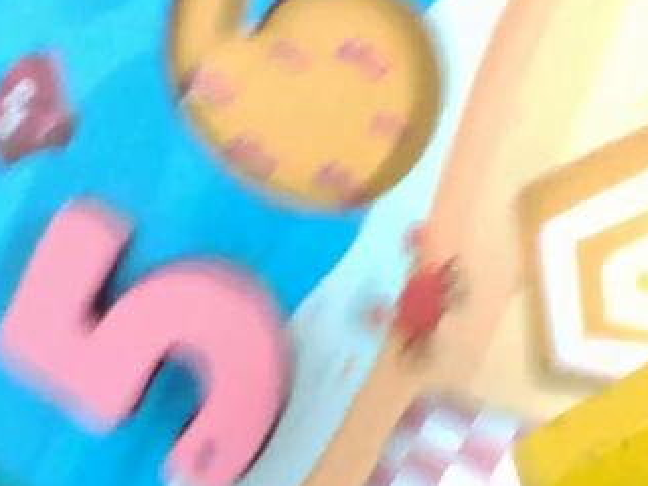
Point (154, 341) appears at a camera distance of 15.9 centimeters.
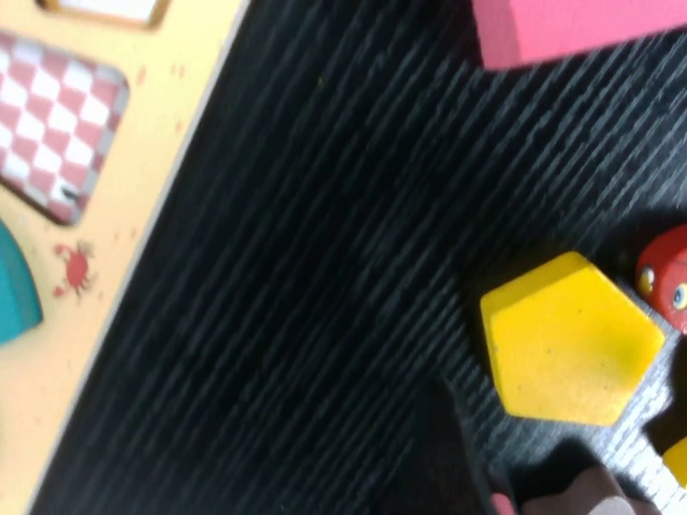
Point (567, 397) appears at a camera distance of 13.6 centimeters.
